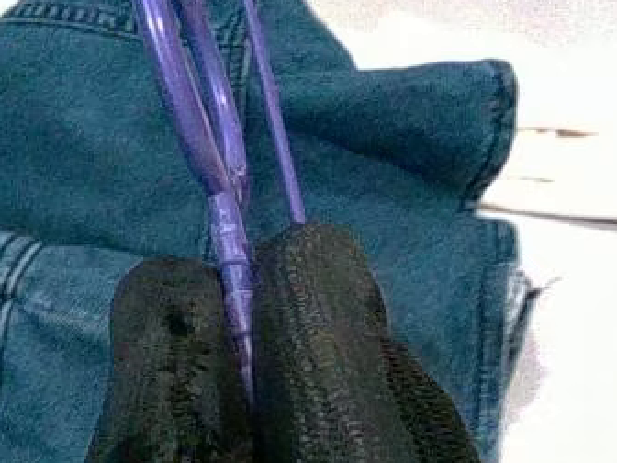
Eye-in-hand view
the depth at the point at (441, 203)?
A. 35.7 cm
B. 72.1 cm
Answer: A.
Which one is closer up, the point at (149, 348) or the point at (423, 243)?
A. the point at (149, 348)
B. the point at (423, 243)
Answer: A.
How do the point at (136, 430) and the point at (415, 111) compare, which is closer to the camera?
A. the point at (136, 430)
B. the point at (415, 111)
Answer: A.
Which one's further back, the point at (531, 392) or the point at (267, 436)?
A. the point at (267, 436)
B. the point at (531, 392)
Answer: B.
